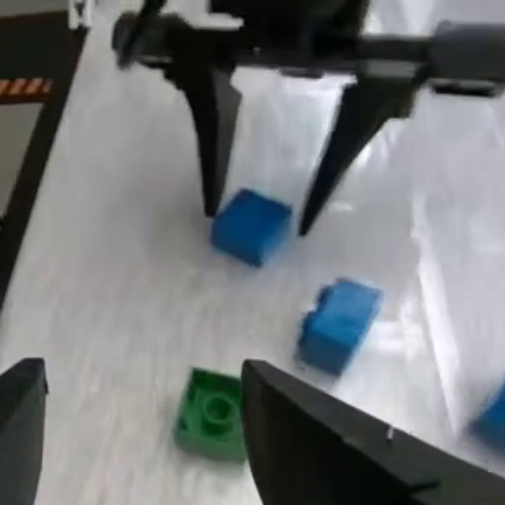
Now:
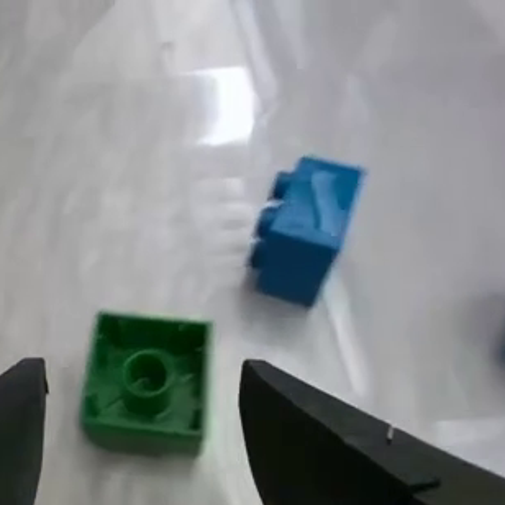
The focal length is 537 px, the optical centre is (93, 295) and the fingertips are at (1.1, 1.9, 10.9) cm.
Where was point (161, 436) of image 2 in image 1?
[223, 448]
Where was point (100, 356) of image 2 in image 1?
[190, 395]
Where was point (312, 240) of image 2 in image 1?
[339, 334]
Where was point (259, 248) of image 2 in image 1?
[304, 335]
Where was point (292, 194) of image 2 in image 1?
[330, 301]
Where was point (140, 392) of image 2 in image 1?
[213, 420]
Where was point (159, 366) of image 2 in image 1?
[227, 405]
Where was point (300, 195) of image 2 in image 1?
[335, 303]
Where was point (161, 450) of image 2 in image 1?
[223, 457]
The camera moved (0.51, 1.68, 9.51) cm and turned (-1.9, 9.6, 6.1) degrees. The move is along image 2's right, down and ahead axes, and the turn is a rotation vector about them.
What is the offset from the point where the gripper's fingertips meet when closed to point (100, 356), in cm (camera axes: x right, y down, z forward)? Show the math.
Same point in image 1: (190, 395)
Lens distortion: small
Corrected for the turn = (190, 395) rotated by (1.9, -9.6, -6.1) degrees = (108, 369)
Shift in y = 369 − 356 = 13 px
Pixels from centre = 369 − 295 = 74 px
Depth = (focal length × move down − pixels from centre × move ahead) ÷ shift = (537 × 1.68 − 74 × 9.51) ÷ 13 = (902.16 − 703.74) ÷ 13 = 198.42 ÷ 13 = 15.3 cm
Right of the camera = (x − centre x) × depth ÷ focal length = (100 − 93) × 15.3 ÷ 537 = 0.2 cm
Down from the camera = (y − centre y) × depth ÷ focal length = (356 − 295) × 15.3 ÷ 537 = 1.7 cm
From the fingertips = (right, down, depth) − fingertips = (0.2, 1.7, 15.3) − (1.1, 1.9, 10.9) = (-0.9, -0.2, 4.4) cm
Between the fingers? no
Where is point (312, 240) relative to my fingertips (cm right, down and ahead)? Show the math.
Same point in image 1: (339, 334)
Lens distortion: small
Corrected for the turn = (339, 334) rotated by (1.9, -9.6, -6.1) degrees = (239, 294)
Shift in x = 239 − 312 = -73 px
Pixels from centre = 239 − 93 = 146 px
Depth = (focal length × move right − pixels from centre × move ahead) ÷ shift = (537 × 0.51 − 146 × 9.51) ÷ (-73) = (273.87 − 1388.46) ÷ (-73) = -1114.59 ÷ (-73) = 15.3 cm
Right of the camera = (x − centre x) × depth ÷ focal length = (312 − 93) × 15.3 ÷ 537 = 6.2 cm
Down from the camera = (y − centre y) × depth ÷ focal length = (240 − 295) × 15.3 ÷ 537 = -1.6 cm
From the fingertips = (right, down, depth) − fingertips = (6.2, -1.6, 15.3) − (1.1, 1.9, 10.9) = (5.1, -3.5, 4.4) cm
Between the fingers? no
